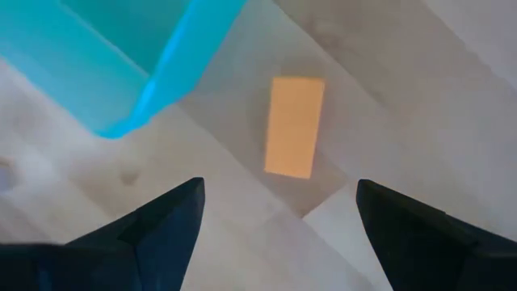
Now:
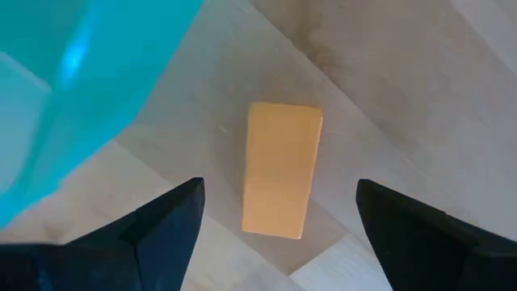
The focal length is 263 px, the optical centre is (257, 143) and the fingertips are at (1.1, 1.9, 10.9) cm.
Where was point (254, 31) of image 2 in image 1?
[278, 24]
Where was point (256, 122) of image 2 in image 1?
[276, 92]
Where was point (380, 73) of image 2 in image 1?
[369, 52]
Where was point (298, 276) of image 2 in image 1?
[309, 219]
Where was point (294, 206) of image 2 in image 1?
[304, 151]
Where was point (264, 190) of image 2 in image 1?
[281, 138]
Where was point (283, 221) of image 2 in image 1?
[296, 163]
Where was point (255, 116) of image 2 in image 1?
[276, 88]
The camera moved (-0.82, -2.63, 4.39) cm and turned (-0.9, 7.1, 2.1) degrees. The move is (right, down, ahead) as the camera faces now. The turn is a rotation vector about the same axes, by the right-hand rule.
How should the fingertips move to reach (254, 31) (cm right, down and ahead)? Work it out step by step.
Match in image 1: (278, 24)
Lens distortion: small
Corrected for the turn = (278, 24) rotated by (0.9, -7.1, -2.1) degrees = (241, 19)
Parallax in x = 241 − 254 = -13 px
Pixels from centre = 241 − 257 = -16 px
Depth = (focal length × move right − pixels from centre × move ahead) / parallax = (263 × (-0.82) − (-16) × 4.39) / (-13) = (-215.66 − (-70.24)) / (-13) = -145.42 / (-13) = 11.2 cm
Right of the camera = (x − centre x) × depth / focal length = (254 − 257) × 11.2 / 263 = -0.1 cm
Down from the camera = (y − centre y) × depth / focal length = (31 − 143) × 11.2 / 263 = -4.8 cm
From the fingertips = (right, down, depth) − fingertips = (-0.1, -4.8, 11.2) − (1.1, 1.9, 10.9) = (-1.2, -6.7, 0.3) cm
Would the fingertips close on that exact spot? no
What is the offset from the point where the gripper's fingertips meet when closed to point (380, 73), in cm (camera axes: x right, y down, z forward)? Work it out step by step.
Match in image 1: (369, 52)
Lens distortion: small
Corrected for the turn = (369, 52) rotated by (0.9, -7.1, -2.1) degrees = (329, 48)
Parallax in x = 329 − 380 = -51 px
Pixels from centre = 329 − 257 = 72 px
Depth = (focal length × move right − pixels from centre × move ahead) / parallax = (263 × (-0.82) − 72 × 4.39) / (-51) = (-215.66 − 316.08) / (-51) = -531.74 / (-51) = 10.4 cm
Right of the camera = (x − centre x) × depth / focal length = (380 − 257) × 10.4 / 263 = 4.9 cm
Down from the camera = (y − centre y) × depth / focal length = (73 − 143) × 10.4 / 263 = -2.8 cm
From the fingertips = (right, down, depth) − fingertips = (4.9, -2.8, 10.4) − (1.1, 1.9, 10.9) = (3.8, -4.7, -0.5) cm
Would the fingertips close on that exact spot? no
